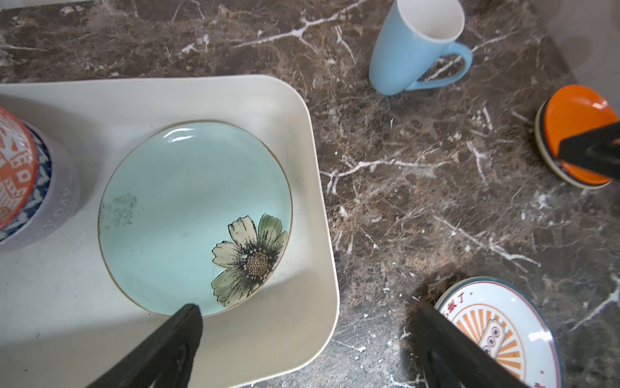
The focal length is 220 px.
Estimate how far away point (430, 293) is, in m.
0.280
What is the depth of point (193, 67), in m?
0.300
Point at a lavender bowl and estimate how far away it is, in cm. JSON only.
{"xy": [64, 195], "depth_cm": 19.6}
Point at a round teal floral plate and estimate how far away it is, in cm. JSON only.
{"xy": [187, 215], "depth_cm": 25.6}
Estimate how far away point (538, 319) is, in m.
0.272
